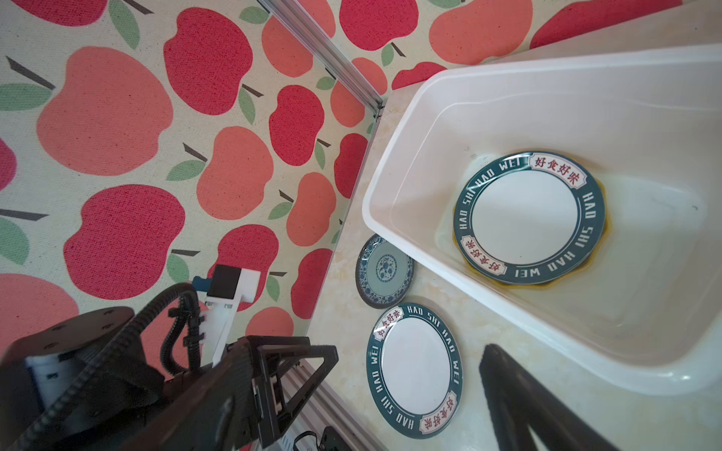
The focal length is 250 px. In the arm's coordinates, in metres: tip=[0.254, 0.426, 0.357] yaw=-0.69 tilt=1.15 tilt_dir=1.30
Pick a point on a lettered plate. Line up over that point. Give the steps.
Lettered plate: at (527, 218)
Going straight down, the gripper lands at: (545, 363)
Error right in the picture ≈ 0.037 m, ignoring height (the point only appears left of the landing spot because of the viewpoint)
Error up in the picture ≈ 0.166 m
Picture right, in the arm's axes = (cos(yaw), sin(yaw)) = (cos(-0.69), sin(-0.69)) = (0.771, -0.637)
Picture up, in the arm's axes = (-sin(yaw), cos(yaw)) = (0.637, 0.771)
Move = error right × picture right + error up × picture up = 0.037 × (0.771, -0.637) + 0.166 × (0.637, 0.771) = (0.134, 0.104) m
Goal = tip + move = (0.254, 0.426) + (0.134, 0.104) = (0.388, 0.530) m
Length of the move = √(0.134² + 0.104²) = 0.170 m
Lined up before moving (within 0.02 m)? 0.170 ≥ 0.02, so no
